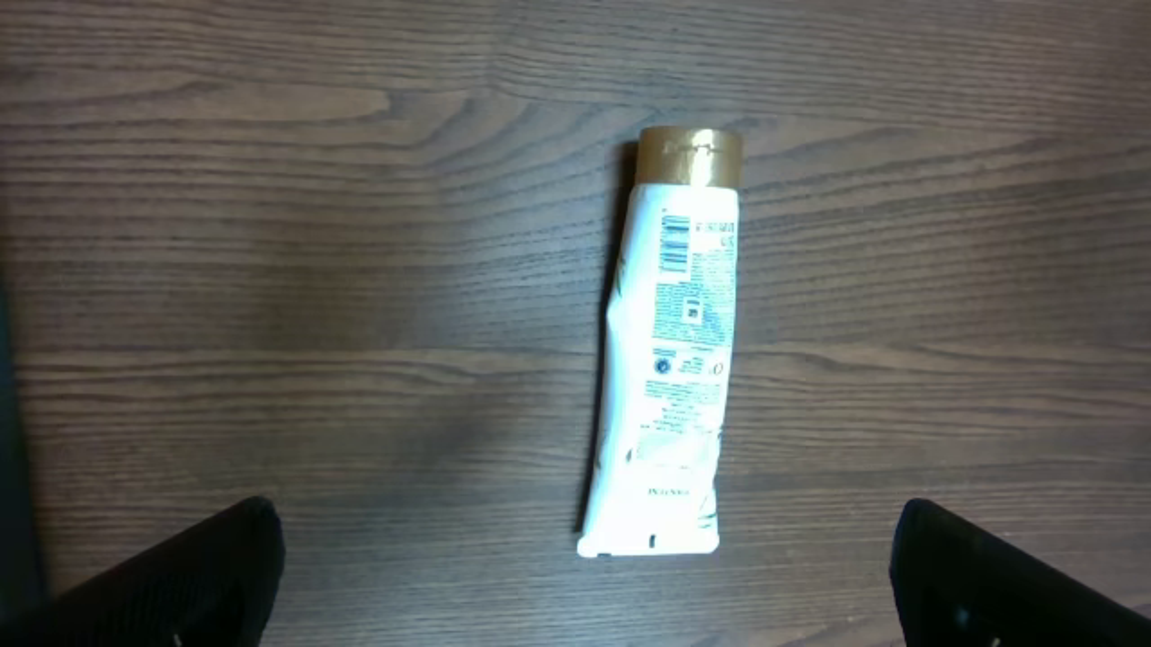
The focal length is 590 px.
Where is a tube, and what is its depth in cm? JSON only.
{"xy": [650, 518], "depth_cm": 28.6}
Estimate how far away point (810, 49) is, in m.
0.30
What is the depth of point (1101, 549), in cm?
35.9
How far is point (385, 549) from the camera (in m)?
0.29
